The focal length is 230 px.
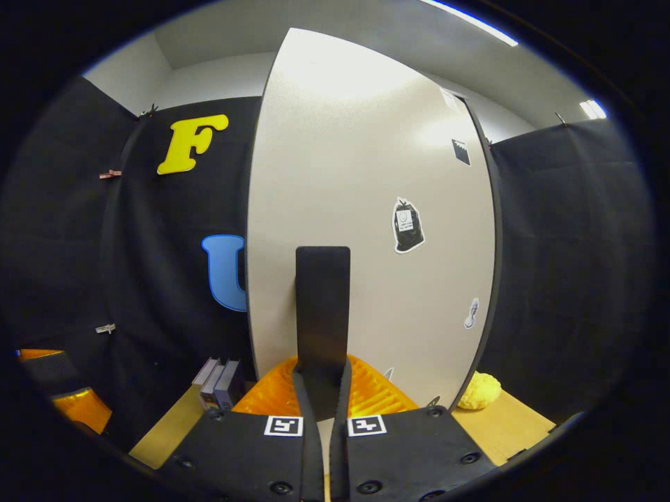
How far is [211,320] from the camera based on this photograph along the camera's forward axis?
2.178 feet

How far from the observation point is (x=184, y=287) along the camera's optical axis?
2.116 ft

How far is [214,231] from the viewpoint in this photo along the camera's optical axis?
669 mm

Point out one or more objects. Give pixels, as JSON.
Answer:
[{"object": "pale door", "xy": [363, 209]}, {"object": "handle", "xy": [322, 314]}, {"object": "bench", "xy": [503, 418]}]

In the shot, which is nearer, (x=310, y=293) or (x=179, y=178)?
(x=310, y=293)

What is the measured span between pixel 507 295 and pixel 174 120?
6.134ft

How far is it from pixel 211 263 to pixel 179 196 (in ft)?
1.019

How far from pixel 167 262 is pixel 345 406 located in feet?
2.678

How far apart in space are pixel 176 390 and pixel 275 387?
1036mm

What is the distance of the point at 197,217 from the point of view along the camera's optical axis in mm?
656

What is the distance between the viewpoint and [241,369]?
485 mm

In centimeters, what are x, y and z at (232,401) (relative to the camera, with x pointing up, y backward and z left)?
(-39.9, -36.8, 23.4)

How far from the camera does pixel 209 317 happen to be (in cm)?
66.2

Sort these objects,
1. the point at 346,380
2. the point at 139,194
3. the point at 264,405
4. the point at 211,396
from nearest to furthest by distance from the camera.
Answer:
1. the point at 264,405
2. the point at 346,380
3. the point at 211,396
4. the point at 139,194

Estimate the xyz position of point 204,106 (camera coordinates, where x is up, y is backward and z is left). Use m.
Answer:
(0.722, -0.646, 0.552)

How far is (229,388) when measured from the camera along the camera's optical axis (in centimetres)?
37.5

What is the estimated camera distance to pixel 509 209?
3.050ft

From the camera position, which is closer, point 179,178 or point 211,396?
point 211,396
